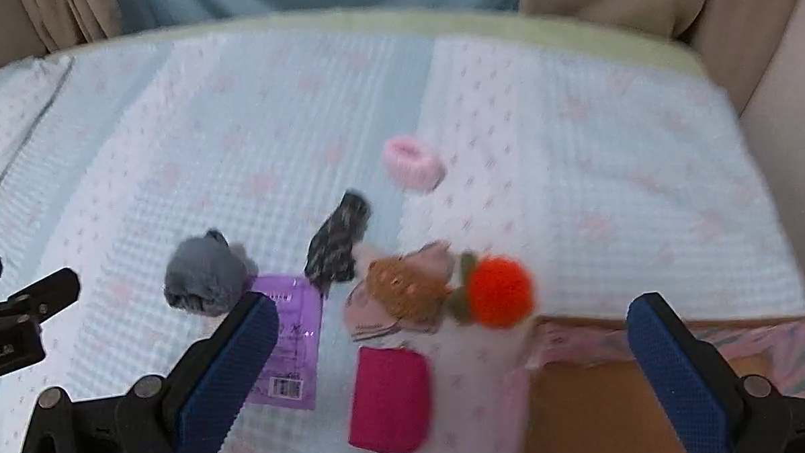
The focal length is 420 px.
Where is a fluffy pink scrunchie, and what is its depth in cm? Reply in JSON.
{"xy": [410, 161], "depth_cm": 49.8}
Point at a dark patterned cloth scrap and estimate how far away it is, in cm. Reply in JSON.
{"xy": [332, 261], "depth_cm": 44.6}
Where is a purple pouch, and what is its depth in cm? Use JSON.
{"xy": [287, 380], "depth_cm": 37.1}
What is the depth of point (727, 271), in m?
0.438
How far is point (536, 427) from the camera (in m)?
0.335
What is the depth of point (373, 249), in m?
0.473
